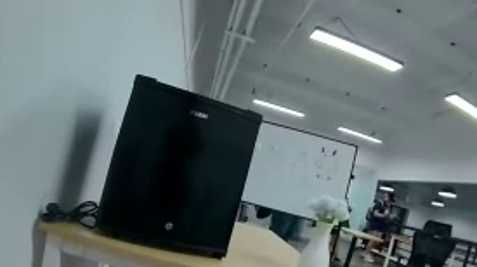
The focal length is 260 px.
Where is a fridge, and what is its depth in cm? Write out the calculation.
Position in the image: (177, 170)
Opposite edges: (114, 151), (242, 194)
Apparent span = √((242 − 114)² + (194 − 151)²) = 135 px
True span ≈ 41.9 cm
Distance from the camera = focal length × true span / apparent span = 260 × 41.9 / 135 = 80.7 cm
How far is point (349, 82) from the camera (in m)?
4.98
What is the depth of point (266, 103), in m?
5.22
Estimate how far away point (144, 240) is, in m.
0.77
